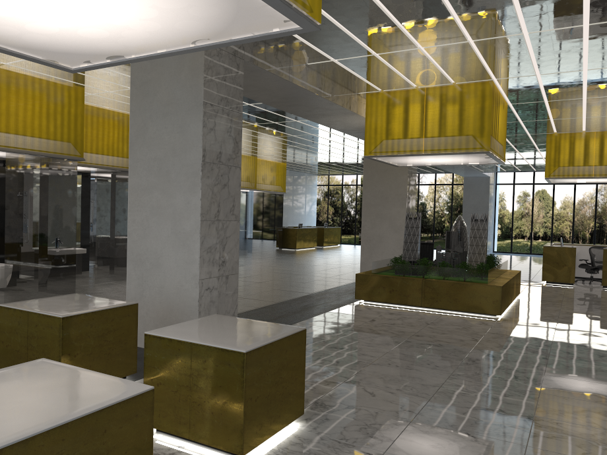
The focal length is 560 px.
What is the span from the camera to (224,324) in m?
6.79

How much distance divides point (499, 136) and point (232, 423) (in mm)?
13430

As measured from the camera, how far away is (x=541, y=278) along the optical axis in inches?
1066

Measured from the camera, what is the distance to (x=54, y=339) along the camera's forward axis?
6638 mm

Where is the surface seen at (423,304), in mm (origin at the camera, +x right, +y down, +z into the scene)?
(3104, 2067, 16313)

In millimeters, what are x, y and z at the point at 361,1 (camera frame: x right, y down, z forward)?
(887, -3571, 9374)

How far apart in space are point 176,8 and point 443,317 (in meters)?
12.5

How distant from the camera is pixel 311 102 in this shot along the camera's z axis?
14.8 metres

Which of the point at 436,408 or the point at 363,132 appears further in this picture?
the point at 363,132

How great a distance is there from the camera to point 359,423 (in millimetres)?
7156

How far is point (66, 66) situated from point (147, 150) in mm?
3804

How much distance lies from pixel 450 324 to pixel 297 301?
413cm

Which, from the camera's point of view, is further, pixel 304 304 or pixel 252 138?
pixel 252 138

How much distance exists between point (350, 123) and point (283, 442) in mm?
13401

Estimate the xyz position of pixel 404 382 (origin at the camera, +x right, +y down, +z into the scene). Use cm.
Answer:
(145, 235, 912)

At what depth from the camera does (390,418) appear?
7460mm

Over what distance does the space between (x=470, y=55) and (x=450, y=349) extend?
604 centimetres

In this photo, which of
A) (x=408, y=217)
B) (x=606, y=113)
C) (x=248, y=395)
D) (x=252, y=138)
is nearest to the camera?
(x=248, y=395)

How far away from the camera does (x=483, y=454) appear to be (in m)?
6.62

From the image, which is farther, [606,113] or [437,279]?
[606,113]

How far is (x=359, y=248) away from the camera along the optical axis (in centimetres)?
4483

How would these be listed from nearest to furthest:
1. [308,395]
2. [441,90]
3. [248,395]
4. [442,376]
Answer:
[248,395], [308,395], [442,376], [441,90]

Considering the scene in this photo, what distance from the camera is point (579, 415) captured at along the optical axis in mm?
8341
